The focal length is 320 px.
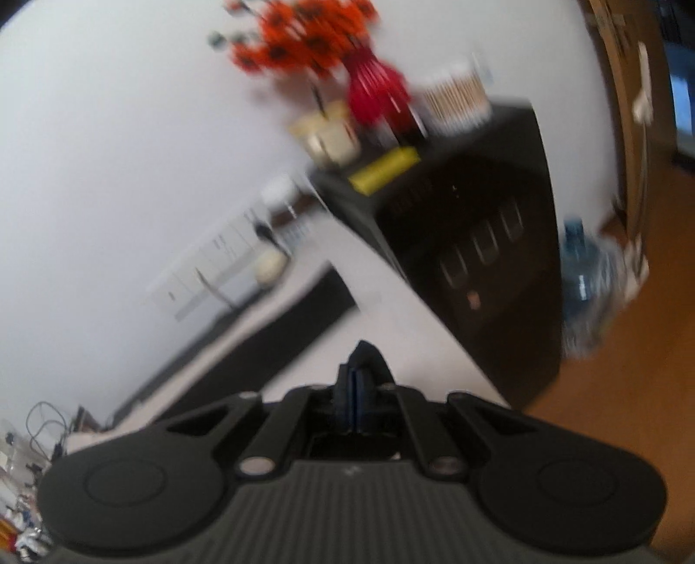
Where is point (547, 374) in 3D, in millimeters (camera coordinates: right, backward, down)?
(582, -810, 225)

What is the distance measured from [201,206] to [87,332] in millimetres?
435

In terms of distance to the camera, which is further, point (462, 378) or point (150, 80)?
point (150, 80)

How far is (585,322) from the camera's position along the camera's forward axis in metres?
0.694

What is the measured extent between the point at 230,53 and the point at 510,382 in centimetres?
95.4

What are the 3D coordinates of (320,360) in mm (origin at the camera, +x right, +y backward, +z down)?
(-41, -433, 84)

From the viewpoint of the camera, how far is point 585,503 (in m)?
0.037

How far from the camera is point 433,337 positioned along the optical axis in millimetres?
365

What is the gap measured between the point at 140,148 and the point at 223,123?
16.8 cm

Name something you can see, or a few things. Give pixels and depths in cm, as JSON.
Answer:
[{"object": "black cabinet", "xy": [478, 243], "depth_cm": 45.4}, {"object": "white wall", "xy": [109, 130], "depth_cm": 41.6}, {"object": "white tabletop", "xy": [391, 321], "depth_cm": 41.3}]

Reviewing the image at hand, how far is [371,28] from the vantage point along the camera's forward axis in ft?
1.561

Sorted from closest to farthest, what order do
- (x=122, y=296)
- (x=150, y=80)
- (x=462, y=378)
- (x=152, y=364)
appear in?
(x=462, y=378) → (x=150, y=80) → (x=122, y=296) → (x=152, y=364)

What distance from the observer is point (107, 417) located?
0.704m

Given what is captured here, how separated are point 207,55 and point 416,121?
1.352 ft

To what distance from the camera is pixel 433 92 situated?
0.336 metres

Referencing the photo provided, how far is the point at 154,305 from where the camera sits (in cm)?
62.0

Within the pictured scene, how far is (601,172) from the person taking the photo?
2.994 feet

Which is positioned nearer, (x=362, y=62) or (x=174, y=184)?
(x=362, y=62)
